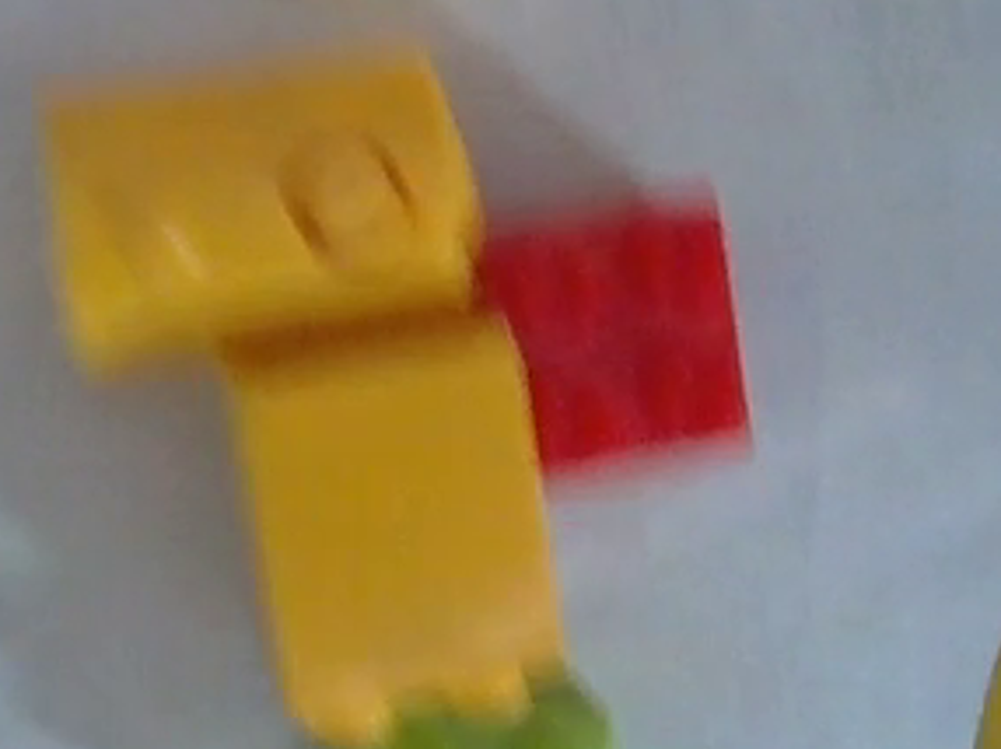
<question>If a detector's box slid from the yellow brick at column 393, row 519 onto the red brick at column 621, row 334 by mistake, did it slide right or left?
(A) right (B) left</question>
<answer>A</answer>
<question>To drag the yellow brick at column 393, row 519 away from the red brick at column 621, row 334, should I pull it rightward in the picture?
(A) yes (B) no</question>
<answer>B</answer>
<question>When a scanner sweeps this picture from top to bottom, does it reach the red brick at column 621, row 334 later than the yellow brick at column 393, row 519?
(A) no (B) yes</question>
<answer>A</answer>
